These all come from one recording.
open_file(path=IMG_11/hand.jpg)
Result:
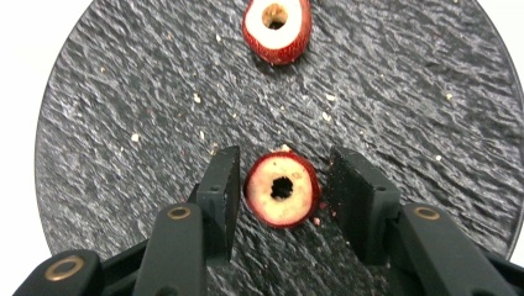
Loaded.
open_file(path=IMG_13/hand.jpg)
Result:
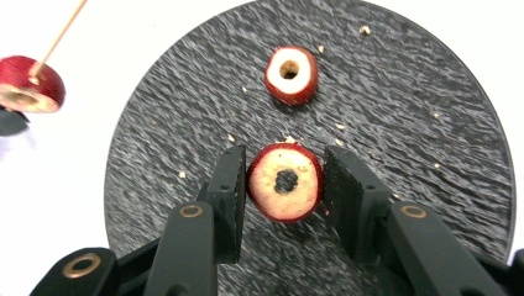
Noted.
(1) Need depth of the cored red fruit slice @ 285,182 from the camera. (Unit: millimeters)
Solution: The cored red fruit slice @ 285,182 sits about 89 mm away.
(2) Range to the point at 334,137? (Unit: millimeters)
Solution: Approximately 148 mm.
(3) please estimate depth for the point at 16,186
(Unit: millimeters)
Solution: I'd estimate 206 mm.
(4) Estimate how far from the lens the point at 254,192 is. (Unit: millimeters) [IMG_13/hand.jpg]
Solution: 89 mm from the camera.
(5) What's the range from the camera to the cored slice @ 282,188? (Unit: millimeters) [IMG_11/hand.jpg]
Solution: I'd estimate 106 mm.
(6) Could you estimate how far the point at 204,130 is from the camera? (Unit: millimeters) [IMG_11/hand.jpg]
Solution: Roughly 130 mm from the viewpoint.
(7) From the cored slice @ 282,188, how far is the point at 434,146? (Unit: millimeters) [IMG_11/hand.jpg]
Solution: I'd say 64 mm.
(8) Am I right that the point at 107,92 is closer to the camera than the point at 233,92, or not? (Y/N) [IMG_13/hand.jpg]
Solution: N.
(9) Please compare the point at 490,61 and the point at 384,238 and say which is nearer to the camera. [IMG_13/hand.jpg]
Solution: The point at 384,238 is in front.
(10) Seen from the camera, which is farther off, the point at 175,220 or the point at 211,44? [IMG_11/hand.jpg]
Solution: The point at 211,44.
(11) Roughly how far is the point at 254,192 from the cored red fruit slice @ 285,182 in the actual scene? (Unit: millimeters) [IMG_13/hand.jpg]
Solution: 11 mm
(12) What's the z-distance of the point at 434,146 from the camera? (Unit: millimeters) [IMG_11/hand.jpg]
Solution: Roughly 108 mm.
